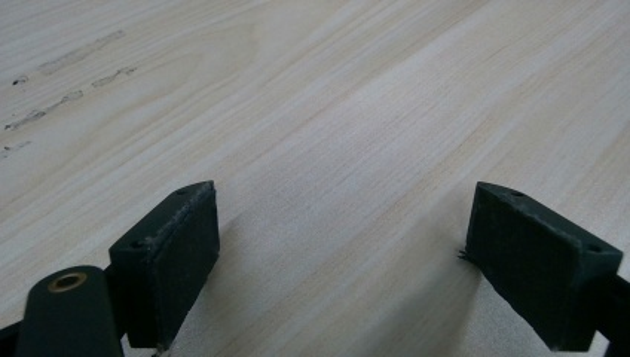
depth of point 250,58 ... 15 cm.
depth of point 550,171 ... 12 cm.
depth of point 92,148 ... 13 cm.
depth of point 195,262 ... 8 cm.
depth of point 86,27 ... 16 cm.
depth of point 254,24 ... 16 cm.
